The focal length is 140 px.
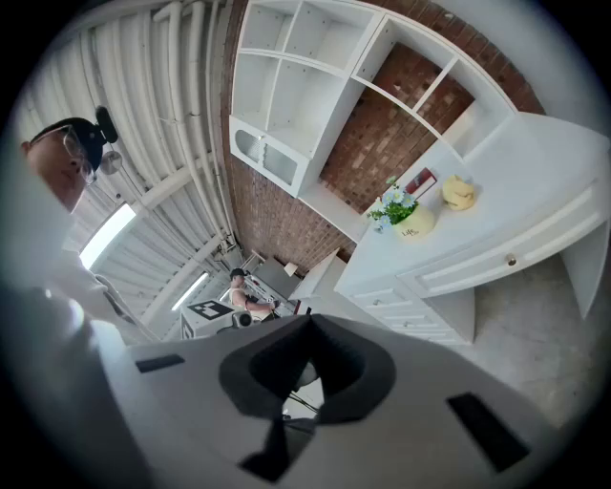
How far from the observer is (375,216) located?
1.451ft

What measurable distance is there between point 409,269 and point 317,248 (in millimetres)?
1488

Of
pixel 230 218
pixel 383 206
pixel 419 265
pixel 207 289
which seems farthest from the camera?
pixel 207 289

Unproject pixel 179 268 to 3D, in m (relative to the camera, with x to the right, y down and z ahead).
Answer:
(-2.902, 0.543, 2.536)

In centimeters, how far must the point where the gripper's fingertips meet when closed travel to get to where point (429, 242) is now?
40.8

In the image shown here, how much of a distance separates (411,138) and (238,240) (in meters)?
4.03

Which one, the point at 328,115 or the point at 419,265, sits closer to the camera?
the point at 419,265

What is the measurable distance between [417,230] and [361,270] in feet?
1.02

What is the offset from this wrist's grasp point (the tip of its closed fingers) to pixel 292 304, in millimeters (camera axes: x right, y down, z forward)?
(-325, 1035, 2396)

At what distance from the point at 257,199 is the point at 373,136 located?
1.54m

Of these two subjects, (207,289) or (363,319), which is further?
(207,289)

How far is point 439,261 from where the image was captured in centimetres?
28.4

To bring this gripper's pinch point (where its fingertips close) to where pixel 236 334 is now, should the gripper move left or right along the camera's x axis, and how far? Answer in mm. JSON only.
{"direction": "left", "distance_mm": 31}

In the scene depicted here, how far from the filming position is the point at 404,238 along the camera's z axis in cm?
41.7

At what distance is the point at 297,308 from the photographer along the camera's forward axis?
6.920ft

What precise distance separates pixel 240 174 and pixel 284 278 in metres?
1.91

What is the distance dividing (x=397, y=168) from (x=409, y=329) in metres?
0.93

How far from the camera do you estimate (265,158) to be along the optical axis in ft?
2.69

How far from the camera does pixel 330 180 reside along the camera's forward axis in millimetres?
1060

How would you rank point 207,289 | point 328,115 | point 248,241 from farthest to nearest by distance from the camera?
point 207,289, point 248,241, point 328,115

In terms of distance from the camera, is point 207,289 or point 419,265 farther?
point 207,289

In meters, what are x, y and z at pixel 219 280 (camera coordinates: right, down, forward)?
(-2.974, 1.166, 4.155)

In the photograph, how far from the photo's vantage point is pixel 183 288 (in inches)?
119.47

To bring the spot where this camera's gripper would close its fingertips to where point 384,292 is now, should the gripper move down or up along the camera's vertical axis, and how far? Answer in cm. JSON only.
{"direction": "down", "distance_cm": 13.6}

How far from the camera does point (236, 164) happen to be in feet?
5.01

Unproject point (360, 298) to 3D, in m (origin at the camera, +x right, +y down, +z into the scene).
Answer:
(0.240, 0.263, 0.659)

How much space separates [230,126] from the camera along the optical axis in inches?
28.76
